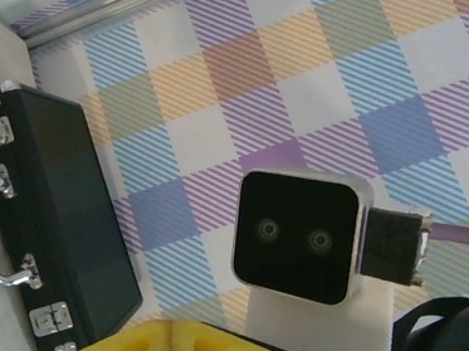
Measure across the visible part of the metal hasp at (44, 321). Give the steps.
Physical size ~ 4.2 cm
Opposite edges: (31, 325), (70, 314)
Size in pixels = sqrt((70 - 31)**2 + (325 - 314)**2) = 41 px
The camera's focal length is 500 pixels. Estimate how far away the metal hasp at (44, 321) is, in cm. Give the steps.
Distance = focal length * physical size / size in pixels = 500 * 4.2 / 41 = 51.2 cm
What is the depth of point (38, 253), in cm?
49.2
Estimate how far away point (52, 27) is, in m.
0.787
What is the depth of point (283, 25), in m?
0.733
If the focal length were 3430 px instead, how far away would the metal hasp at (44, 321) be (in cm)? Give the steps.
Distance = focal length * physical size / size in pixels = 3430 * 4.2 / 41 = 351.4 cm
